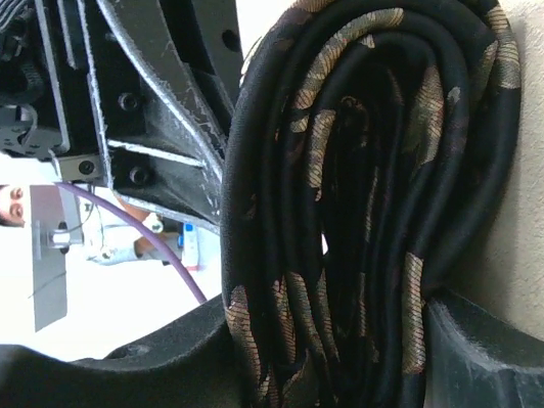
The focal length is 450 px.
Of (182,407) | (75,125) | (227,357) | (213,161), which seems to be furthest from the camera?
(75,125)

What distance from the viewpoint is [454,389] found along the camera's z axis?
70mm

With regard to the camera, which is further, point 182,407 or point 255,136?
point 255,136

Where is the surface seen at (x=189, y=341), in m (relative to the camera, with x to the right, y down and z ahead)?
(-0.014, 0.024, 0.081)

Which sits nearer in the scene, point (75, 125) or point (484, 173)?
point (484, 173)

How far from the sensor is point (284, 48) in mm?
91

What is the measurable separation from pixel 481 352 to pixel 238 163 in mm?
58

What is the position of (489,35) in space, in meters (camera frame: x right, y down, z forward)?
(0.048, -0.038, 0.094)

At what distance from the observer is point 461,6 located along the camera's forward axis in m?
0.092

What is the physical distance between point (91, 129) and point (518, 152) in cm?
16.1

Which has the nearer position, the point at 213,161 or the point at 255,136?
the point at 255,136

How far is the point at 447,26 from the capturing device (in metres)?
0.094

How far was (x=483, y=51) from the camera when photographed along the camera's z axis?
0.095 metres

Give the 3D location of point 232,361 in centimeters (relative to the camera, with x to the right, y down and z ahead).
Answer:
(-0.8, 3.1, 8.9)

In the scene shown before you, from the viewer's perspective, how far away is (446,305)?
9.3 cm

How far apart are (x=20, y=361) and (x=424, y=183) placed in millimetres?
82

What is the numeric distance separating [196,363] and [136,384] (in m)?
0.021

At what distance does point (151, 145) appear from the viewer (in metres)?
0.172

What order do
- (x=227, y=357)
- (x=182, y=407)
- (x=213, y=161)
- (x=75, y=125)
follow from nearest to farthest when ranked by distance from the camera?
1. (x=182, y=407)
2. (x=227, y=357)
3. (x=213, y=161)
4. (x=75, y=125)

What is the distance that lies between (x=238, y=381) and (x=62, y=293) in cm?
131.5

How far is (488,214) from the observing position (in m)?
0.099

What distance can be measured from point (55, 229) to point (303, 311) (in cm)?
124.8

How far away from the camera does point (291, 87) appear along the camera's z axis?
0.310ft
